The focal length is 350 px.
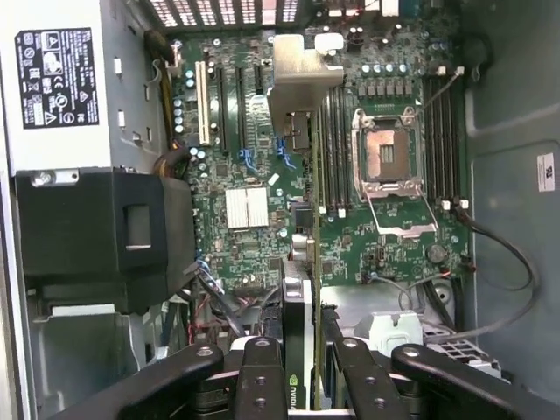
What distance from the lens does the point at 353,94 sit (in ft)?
1.24

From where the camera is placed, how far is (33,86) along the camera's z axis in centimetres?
22.6

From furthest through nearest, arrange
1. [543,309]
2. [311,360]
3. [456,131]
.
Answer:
[456,131]
[543,309]
[311,360]

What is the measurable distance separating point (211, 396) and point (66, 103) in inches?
8.64

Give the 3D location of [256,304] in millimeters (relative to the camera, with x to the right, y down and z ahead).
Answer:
(-25, 101, 383)

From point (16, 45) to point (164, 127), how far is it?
0.15 m

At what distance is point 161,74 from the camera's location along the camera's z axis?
33.9 cm

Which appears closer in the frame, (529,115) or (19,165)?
(19,165)

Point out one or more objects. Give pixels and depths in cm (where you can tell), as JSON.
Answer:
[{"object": "green motherboard", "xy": [367, 245], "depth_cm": 38.6}, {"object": "CPU socket", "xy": [385, 157], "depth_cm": 38.1}, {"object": "gpu", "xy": [297, 262]}, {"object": "black shroud", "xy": [105, 236], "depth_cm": 23.0}]

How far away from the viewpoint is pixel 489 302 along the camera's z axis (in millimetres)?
362

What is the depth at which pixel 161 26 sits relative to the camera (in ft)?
1.16

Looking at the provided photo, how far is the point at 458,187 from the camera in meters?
0.38

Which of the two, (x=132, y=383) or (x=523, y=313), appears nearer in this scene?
(x=132, y=383)

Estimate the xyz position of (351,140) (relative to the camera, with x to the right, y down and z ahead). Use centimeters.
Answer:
(7.9, -8.1, 37.9)

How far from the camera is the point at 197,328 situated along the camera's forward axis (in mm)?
341

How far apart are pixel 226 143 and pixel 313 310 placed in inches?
10.58

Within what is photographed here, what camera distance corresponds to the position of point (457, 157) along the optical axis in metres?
0.38

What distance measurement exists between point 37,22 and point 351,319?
39.1 cm
